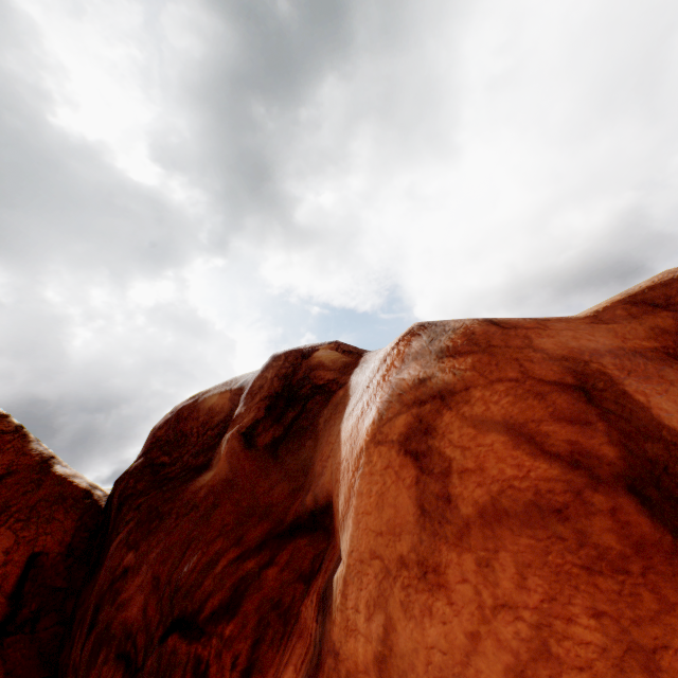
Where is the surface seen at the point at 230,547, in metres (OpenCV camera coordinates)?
(-1.72, 3.30, 5.37)

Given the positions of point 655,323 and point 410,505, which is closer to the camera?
point 410,505

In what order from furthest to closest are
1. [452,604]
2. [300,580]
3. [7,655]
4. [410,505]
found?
[7,655] > [300,580] > [410,505] > [452,604]

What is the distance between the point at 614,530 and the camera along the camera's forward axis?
220cm

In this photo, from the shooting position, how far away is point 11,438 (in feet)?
34.2

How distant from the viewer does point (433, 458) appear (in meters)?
3.32

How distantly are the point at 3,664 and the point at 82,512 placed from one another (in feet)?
11.4

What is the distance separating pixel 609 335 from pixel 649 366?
2.17ft

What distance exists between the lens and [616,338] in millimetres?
4137

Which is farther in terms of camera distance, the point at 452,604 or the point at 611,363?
the point at 611,363

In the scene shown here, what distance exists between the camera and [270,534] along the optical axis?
541 centimetres

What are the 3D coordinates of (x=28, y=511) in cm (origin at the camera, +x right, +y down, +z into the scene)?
(-877, 486, 956)

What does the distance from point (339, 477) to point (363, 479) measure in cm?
99

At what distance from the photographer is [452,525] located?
2.85 meters

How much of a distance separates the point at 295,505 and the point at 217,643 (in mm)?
1878

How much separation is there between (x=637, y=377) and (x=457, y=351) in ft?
5.78

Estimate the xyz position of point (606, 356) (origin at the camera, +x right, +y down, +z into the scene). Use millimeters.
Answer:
(2959, 193, 3750)

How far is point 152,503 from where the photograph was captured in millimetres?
8570

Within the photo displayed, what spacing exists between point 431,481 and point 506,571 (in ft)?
2.88

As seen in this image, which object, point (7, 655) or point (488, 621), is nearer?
point (488, 621)

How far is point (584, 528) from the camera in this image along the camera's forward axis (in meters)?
2.31

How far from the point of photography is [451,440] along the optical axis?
130 inches

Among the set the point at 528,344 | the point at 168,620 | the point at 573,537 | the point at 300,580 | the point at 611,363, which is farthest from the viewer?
the point at 168,620
